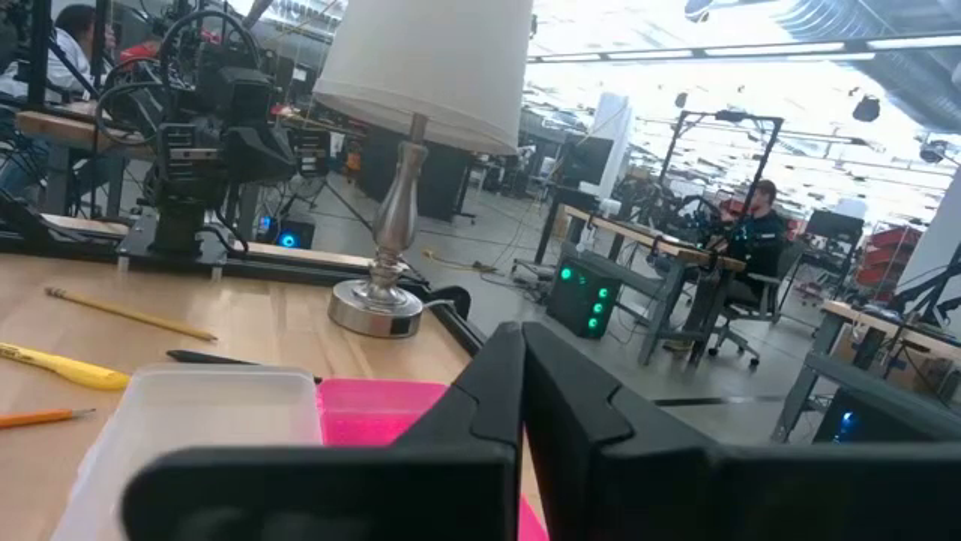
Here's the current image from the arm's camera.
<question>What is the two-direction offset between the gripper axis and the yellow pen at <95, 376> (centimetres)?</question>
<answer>32.2 centimetres to the left and 16.2 centimetres down</answer>
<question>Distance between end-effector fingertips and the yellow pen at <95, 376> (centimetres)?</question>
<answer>43.1 centimetres</answer>
